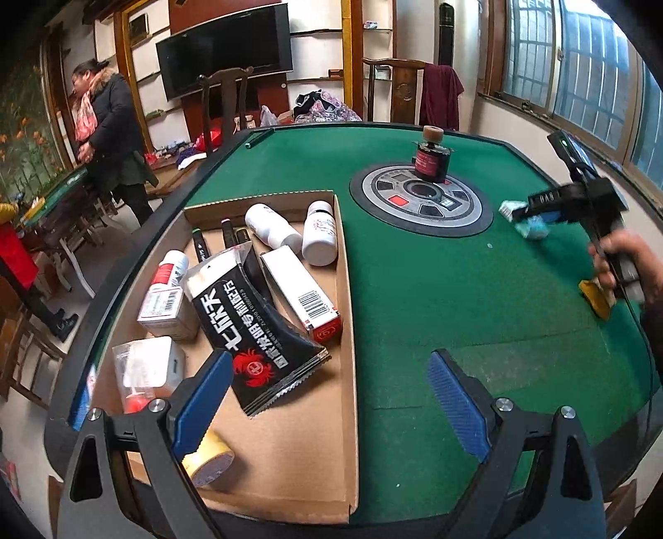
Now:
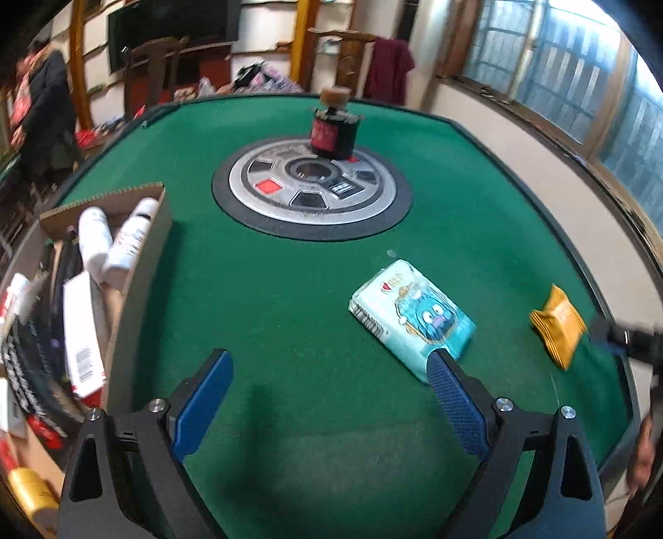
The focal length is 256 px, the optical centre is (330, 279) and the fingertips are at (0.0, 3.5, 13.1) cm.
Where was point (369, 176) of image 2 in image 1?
[461, 195]
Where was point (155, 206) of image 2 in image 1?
[330, 206]
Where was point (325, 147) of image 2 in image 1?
[429, 173]
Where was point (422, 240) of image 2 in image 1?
[506, 237]
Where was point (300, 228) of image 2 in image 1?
[432, 229]
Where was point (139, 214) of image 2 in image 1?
[319, 210]
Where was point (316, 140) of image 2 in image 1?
[421, 167]
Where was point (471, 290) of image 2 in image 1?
[541, 269]
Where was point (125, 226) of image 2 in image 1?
[311, 217]
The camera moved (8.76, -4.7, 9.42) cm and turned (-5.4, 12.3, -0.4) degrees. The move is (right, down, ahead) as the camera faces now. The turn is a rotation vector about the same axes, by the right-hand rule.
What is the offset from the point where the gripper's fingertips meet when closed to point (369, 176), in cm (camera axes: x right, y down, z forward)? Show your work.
Same point in image 1: (461, 195)
Lens distortion: too large to triangulate
Estimated depth ≈ 28.6 cm
Right of the camera ≈ 4.6 cm
Down from the camera ≈ -12.3 cm
From the fingertips = (right, down, depth) − fingertips = (4.6, -12.3, 28.6) − (0.0, 3.5, 13.1) = (4.6, -15.8, 15.5) cm
Between the fingers? no
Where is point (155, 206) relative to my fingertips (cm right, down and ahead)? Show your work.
Same point in image 1: (330, 206)
Lens distortion: too large to triangulate
Estimated depth ≈ 17.0 cm
Right of the camera ≈ -14.6 cm
Down from the camera ≈ -6.0 cm
From the fingertips = (right, down, depth) − fingertips = (-14.6, -6.0, 17.0) − (0.0, 3.5, 13.1) = (-14.6, -9.5, 3.9) cm
Between the fingers? no
